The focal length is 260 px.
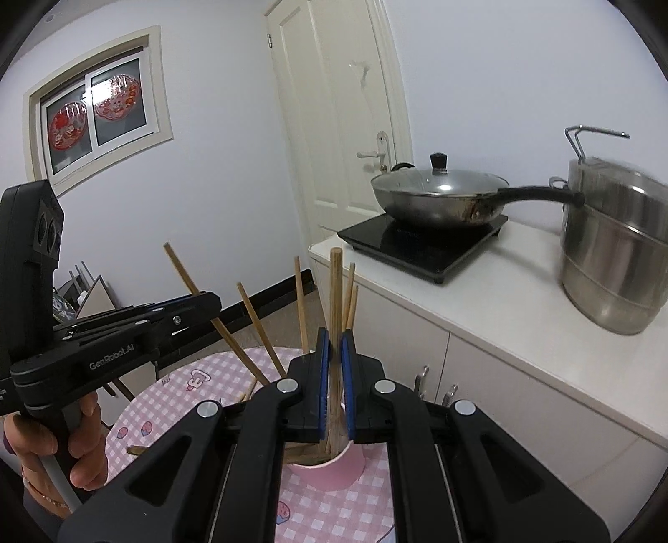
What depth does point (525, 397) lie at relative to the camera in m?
0.253

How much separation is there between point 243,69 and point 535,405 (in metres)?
1.926

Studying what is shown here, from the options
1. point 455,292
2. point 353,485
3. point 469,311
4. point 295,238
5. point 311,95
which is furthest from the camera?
point 295,238

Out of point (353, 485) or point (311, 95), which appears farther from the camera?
point (311, 95)

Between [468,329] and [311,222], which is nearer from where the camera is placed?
[468,329]

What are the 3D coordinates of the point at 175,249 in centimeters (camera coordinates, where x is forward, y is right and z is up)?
(136.7, -95.5, 14.4)

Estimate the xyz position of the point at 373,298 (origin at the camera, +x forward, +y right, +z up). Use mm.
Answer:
(484, 78, -49)

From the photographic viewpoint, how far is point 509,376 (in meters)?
0.272

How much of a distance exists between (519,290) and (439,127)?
584mm

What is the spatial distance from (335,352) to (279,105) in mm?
1690

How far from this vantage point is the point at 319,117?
112.8 cm

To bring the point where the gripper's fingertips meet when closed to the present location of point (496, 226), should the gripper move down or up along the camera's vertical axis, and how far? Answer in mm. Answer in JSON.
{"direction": "up", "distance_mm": 143}

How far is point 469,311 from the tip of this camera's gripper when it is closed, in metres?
0.304

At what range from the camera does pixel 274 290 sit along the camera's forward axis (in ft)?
6.052

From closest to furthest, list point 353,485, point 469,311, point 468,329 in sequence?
point 353,485 < point 468,329 < point 469,311

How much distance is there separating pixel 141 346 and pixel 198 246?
1562mm

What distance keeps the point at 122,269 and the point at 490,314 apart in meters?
1.741

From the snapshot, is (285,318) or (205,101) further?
(285,318)

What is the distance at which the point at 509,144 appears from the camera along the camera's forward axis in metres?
0.513

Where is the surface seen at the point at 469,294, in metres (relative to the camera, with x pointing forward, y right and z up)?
(0.385, 0.227, -0.036)

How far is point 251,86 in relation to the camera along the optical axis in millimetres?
1253

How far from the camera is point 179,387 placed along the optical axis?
0.382 metres

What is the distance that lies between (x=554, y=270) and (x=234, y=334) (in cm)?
168.7

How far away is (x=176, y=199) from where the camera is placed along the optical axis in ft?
4.200

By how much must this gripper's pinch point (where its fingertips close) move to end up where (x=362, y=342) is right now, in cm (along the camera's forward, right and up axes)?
(46.6, 7.0, -12.9)

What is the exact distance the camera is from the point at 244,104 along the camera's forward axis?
1283 mm

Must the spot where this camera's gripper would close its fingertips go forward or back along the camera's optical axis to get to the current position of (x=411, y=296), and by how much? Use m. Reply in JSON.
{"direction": "forward", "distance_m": 0.282}
